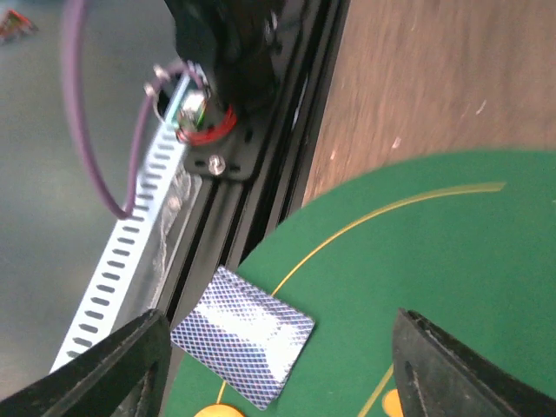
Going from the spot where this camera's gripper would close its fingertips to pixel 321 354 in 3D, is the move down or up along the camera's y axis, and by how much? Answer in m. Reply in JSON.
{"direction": "down", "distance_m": 0.068}

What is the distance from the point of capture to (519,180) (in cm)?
25.8

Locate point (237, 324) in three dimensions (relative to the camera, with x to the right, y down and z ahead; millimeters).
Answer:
(-28, 85, 249)

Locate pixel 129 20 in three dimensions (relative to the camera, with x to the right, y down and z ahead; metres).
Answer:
(-0.190, -0.243, 0.433)

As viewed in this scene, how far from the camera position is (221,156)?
0.308 metres

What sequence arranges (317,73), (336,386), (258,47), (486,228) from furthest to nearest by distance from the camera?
(317,73), (258,47), (486,228), (336,386)

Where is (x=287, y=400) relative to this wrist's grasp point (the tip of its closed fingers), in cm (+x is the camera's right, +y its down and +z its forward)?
(0.6, 9.6, 13.4)

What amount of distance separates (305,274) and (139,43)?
0.350 metres

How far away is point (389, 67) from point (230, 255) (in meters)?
0.235

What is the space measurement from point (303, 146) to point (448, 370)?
0.262 metres

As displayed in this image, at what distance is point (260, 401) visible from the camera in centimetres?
22.5

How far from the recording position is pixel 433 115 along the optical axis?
297 mm

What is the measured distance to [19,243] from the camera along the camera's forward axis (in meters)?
0.323

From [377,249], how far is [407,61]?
19.4cm

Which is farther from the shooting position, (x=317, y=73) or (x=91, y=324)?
(x=317, y=73)

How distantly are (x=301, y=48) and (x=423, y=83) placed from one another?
0.125 meters

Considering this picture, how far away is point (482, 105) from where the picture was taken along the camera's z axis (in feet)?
0.957

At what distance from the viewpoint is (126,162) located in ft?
1.117

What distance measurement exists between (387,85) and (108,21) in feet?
1.220

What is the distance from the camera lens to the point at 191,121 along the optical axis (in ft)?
1.055

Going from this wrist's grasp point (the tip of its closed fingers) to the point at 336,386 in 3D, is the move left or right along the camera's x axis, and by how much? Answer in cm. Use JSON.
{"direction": "right", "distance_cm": 3.9}

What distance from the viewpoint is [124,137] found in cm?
35.4

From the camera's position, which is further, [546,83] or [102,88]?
[102,88]

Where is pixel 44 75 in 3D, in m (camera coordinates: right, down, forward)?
(-0.290, -0.167, 0.420)

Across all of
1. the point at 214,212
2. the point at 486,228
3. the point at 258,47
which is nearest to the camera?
the point at 486,228

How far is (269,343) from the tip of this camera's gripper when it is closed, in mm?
158

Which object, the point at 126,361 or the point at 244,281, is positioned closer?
the point at 126,361
